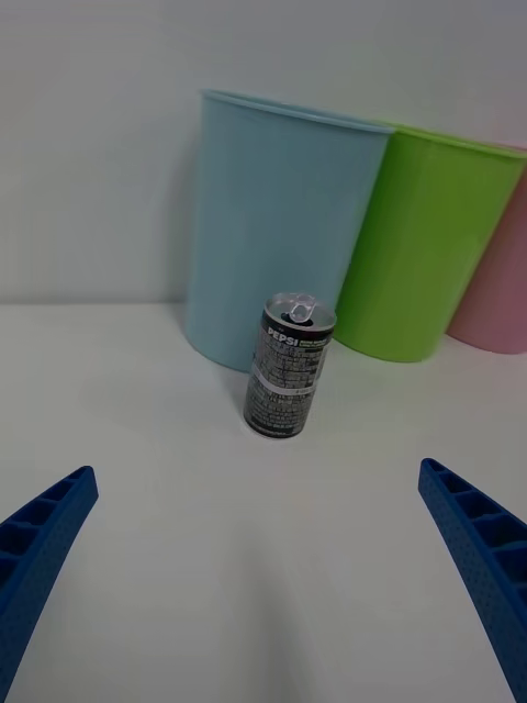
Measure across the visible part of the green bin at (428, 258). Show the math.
Actual size ≈ 22.2 cm
Edge pixels: (391, 361), (461, 141)
Apparent size = √((461 − 391)² + (361 − 141)²) = 231 px
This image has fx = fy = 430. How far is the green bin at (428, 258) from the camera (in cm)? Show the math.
Depth = focal length × actual size ÷ apparent size = 430 × 22.2 ÷ 231 = 41.3 cm
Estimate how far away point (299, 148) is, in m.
0.305
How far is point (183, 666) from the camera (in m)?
0.192
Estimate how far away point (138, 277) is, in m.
0.475
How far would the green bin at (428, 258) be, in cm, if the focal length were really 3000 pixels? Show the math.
Depth = focal length × actual size ÷ apparent size = 3000 × 22.2 ÷ 231 = 288.3 cm
